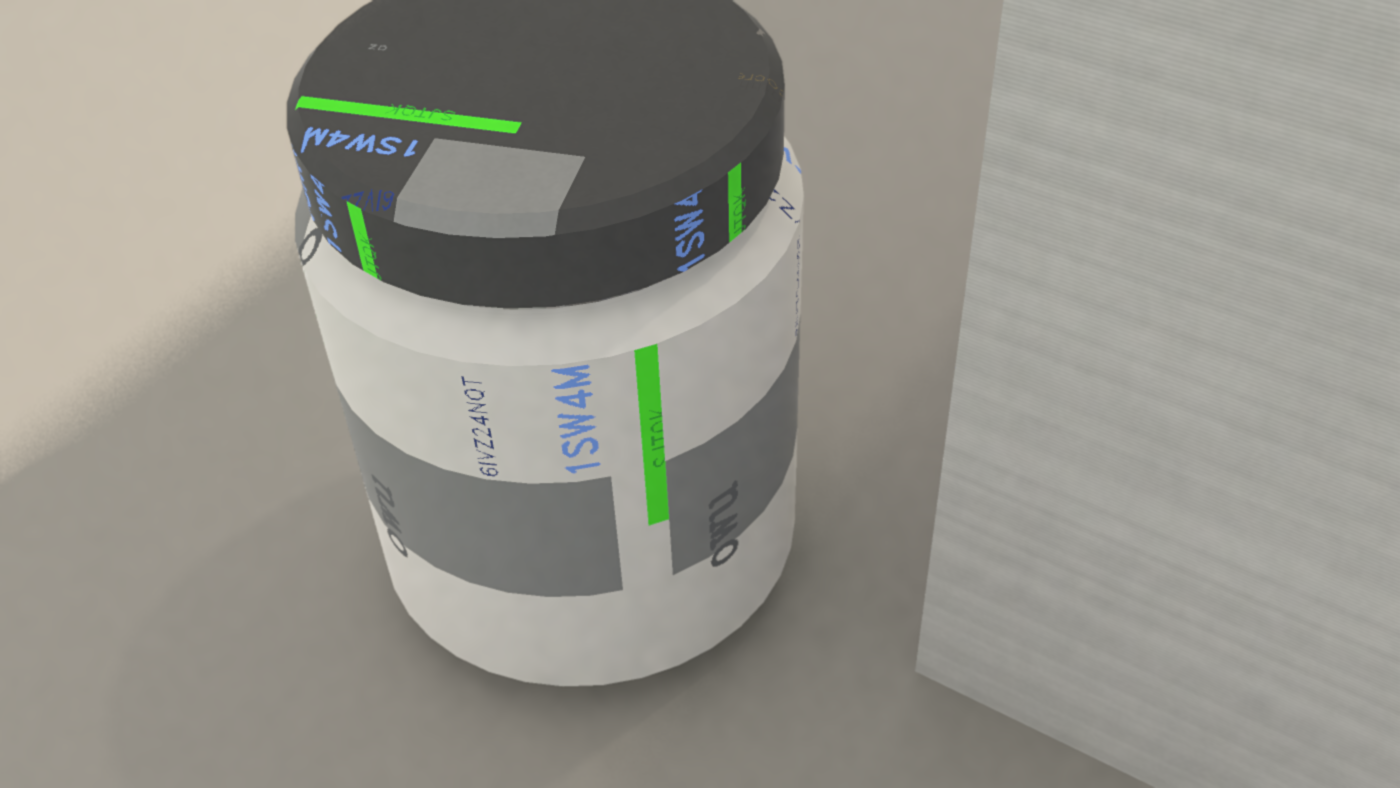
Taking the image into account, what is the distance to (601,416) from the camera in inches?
7.47

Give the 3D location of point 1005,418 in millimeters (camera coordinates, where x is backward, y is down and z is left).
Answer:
(-191, 3, -40)

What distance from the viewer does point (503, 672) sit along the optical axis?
232 millimetres

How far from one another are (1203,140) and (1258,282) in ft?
0.06

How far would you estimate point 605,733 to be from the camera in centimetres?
23.2

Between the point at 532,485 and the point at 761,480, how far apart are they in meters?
0.04

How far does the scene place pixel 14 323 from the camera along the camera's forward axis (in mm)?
306

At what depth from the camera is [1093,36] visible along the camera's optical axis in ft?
0.49

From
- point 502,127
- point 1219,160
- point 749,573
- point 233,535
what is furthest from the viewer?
point 233,535

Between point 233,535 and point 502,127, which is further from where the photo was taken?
point 233,535

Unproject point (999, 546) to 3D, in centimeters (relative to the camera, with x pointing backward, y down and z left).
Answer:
(-20.8, 2.2, -4.2)

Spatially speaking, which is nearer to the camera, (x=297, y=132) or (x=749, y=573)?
(x=297, y=132)

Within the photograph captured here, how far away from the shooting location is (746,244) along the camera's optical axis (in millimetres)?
192

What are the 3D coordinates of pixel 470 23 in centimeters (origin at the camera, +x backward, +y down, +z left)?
(-20.2, -5.1, 3.2)

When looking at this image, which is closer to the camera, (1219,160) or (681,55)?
(1219,160)

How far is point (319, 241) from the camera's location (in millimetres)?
196

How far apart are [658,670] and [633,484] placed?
4.5 cm

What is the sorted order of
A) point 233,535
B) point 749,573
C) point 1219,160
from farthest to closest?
point 233,535 → point 749,573 → point 1219,160

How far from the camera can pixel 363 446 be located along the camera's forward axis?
0.699 ft

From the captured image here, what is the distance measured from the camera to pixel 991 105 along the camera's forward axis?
0.531 ft

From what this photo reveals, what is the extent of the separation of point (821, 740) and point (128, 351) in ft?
0.54

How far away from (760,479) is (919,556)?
4.9 centimetres

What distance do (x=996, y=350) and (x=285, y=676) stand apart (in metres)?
0.13
